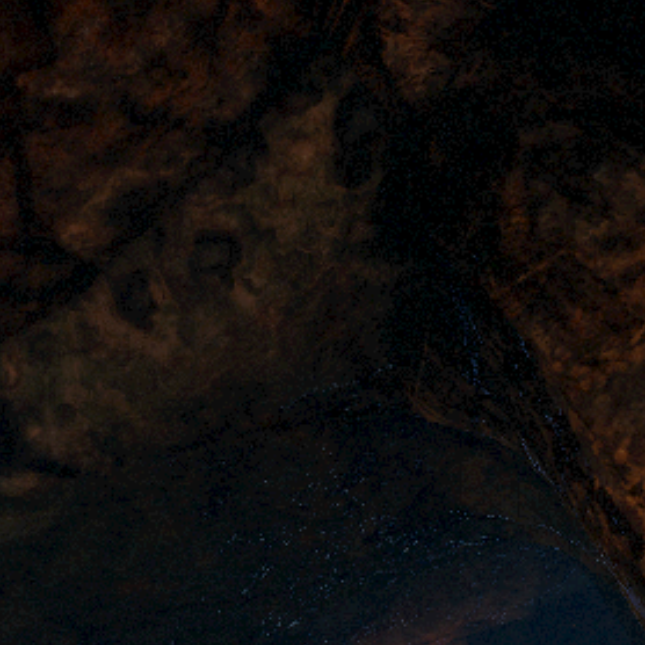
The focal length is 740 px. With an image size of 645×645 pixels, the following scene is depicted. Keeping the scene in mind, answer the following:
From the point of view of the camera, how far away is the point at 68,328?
4178 mm

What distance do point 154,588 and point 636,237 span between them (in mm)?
4478

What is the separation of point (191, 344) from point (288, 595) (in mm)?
3648

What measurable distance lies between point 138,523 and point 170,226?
214 centimetres

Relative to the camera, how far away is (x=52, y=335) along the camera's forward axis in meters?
4.19

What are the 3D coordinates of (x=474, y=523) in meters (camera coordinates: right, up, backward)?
(1.38, -1.91, -7.15)

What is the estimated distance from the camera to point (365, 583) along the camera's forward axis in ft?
25.4

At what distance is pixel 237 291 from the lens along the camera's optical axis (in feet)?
12.9

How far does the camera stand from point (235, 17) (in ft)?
11.3

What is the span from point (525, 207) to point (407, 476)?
11.0 ft

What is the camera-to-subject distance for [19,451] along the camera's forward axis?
13.9 ft

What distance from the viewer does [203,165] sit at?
3.91 meters

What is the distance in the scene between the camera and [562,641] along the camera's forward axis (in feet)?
37.4

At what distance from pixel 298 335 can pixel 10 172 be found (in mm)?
1712

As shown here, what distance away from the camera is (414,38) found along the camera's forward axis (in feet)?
11.6

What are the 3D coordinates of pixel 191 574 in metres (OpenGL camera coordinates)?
(-1.07, -2.01, -5.73)

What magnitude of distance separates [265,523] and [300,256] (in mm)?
2734

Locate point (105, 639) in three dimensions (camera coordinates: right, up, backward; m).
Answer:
(-1.85, -2.68, -5.99)
